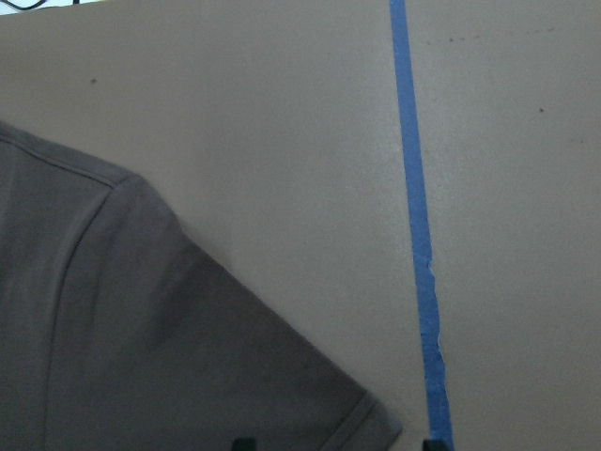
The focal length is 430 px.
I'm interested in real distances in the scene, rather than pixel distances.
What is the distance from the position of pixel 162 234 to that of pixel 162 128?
0.075 metres

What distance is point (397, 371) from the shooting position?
21.4 cm

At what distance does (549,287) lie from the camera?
0.218 meters

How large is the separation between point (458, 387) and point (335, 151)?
0.475 feet

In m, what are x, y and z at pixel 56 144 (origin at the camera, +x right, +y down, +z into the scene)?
(-0.167, -0.055, 0.296)

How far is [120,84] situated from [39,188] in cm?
9.0

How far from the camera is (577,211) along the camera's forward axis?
23.0 centimetres

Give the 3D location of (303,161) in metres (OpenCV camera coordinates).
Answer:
(0.001, -0.038, 0.264)

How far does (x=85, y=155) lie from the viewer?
11.38 inches

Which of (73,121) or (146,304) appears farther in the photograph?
(73,121)

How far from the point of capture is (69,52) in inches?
12.79

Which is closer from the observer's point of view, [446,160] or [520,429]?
[520,429]

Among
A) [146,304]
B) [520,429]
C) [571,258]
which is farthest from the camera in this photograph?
[146,304]

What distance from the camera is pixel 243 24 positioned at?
0.309 meters

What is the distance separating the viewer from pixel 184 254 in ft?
0.831

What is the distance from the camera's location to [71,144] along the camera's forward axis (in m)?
0.295

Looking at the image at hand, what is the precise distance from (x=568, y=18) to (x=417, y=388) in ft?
0.809

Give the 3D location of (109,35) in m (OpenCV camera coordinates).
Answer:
(-0.144, -0.142, 0.325)

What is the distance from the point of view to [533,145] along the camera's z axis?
0.809ft

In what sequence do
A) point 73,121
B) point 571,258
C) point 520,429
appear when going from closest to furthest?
point 520,429 < point 571,258 < point 73,121

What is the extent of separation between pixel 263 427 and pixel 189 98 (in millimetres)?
209

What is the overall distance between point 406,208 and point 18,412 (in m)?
0.240

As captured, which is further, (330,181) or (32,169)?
(32,169)
